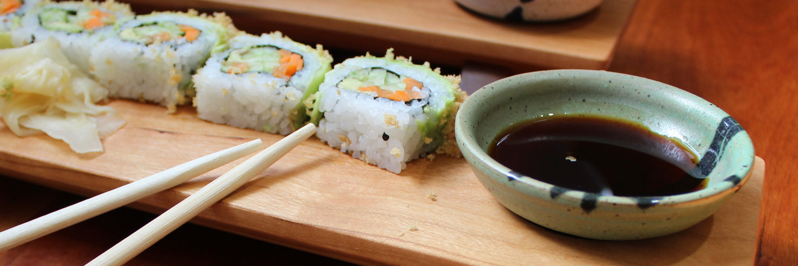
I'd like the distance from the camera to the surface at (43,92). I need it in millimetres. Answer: Looks like 258 mm.
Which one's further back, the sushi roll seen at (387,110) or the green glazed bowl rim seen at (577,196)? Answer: It's the sushi roll.
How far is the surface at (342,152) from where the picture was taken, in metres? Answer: Close to 0.246 m.
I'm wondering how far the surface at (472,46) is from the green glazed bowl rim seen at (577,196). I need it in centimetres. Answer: Roughly 15.0 cm in a straight line.
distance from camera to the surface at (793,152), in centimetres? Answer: Estimated at 26.0 cm.
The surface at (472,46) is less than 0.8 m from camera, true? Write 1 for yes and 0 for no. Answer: 1
